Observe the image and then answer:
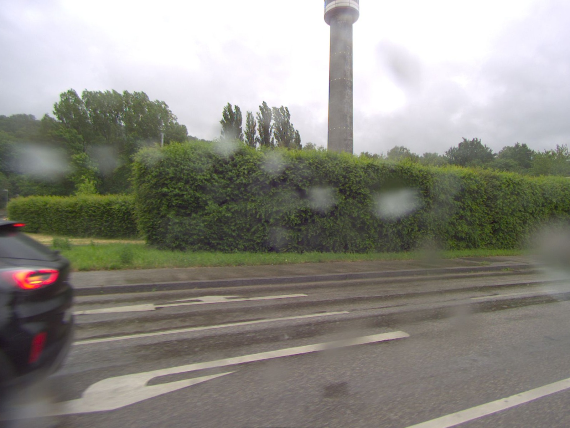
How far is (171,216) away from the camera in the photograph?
42.0 ft

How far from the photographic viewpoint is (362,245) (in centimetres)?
1444

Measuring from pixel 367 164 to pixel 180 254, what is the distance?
8.05 m

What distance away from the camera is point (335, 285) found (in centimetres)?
1369

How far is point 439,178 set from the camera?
15.9 metres

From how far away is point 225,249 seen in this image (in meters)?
12.9

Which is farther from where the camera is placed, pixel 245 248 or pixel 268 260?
pixel 245 248

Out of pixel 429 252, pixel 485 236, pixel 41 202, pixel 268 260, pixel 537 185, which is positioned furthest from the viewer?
pixel 41 202

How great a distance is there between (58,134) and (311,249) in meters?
83.5

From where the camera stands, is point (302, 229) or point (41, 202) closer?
point (302, 229)

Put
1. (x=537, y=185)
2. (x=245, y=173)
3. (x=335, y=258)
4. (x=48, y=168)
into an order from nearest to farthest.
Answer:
(x=335, y=258) < (x=245, y=173) < (x=537, y=185) < (x=48, y=168)

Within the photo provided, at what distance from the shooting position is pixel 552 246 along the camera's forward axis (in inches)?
715

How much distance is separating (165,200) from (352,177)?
284 inches

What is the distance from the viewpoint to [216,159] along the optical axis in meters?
12.8

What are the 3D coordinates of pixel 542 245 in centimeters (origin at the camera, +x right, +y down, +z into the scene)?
(1370, 163, 1878)

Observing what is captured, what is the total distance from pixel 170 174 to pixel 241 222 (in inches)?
121

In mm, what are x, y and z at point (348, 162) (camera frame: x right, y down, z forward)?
(2477, -1959, 13790)

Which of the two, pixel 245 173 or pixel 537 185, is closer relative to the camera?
pixel 245 173

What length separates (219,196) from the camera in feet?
42.1

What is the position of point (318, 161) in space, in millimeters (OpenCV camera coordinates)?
(1278, -1943, 13509)

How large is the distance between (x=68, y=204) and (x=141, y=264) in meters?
17.5

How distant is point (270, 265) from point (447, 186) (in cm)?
987

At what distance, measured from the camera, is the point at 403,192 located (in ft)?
48.3
